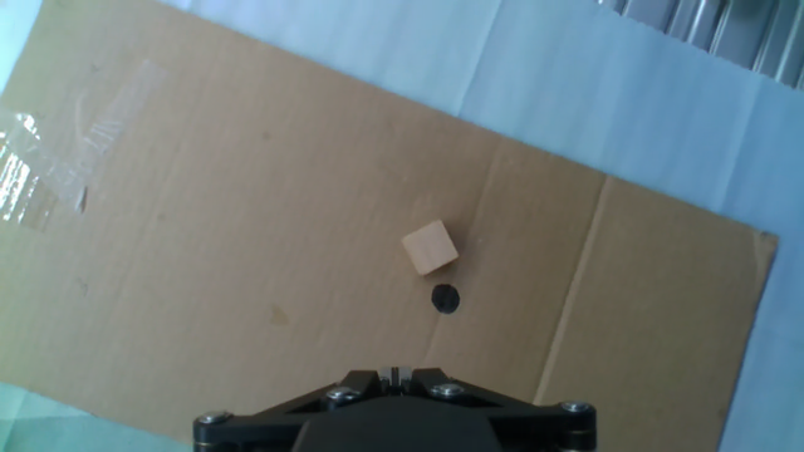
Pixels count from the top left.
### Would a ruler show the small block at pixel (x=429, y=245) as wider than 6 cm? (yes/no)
No

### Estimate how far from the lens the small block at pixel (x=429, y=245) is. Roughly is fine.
Roughly 39 cm.

